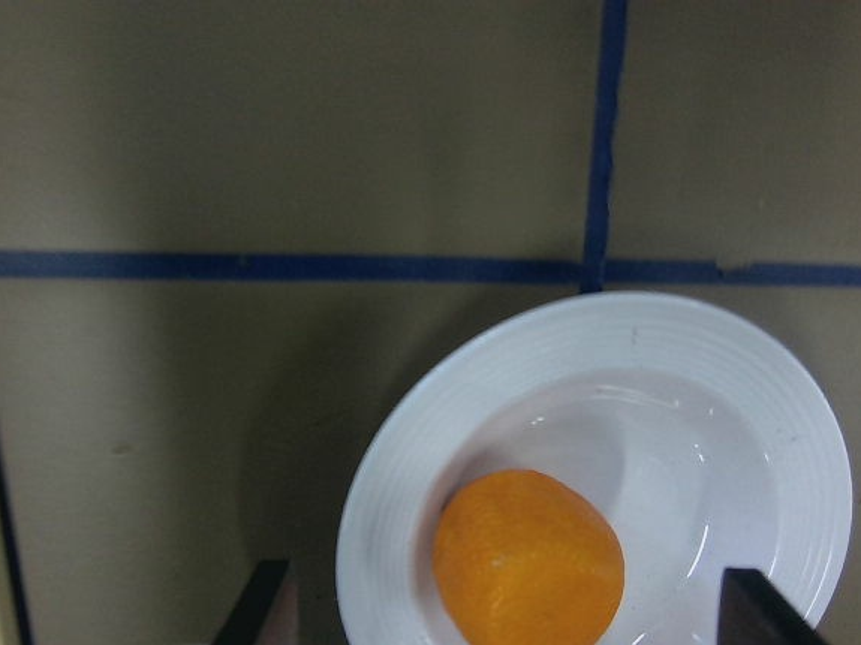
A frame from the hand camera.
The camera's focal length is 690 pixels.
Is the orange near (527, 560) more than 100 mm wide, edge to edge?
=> No
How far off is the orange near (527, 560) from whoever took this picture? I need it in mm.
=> 244 mm
